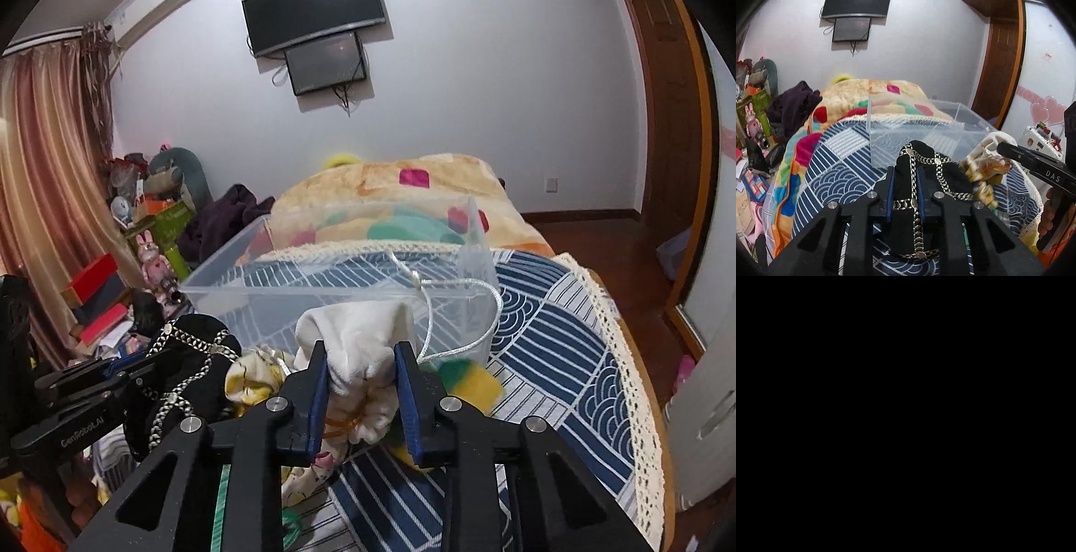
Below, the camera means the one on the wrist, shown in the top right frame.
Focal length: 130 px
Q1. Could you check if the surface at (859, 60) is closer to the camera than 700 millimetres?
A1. Nope

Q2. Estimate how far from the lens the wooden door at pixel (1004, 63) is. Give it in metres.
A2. 1.337 metres

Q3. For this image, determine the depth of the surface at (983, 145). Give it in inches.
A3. 6.2 inches

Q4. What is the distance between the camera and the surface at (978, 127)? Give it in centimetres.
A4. 27.8 centimetres

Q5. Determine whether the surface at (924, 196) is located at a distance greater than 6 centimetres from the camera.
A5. Yep

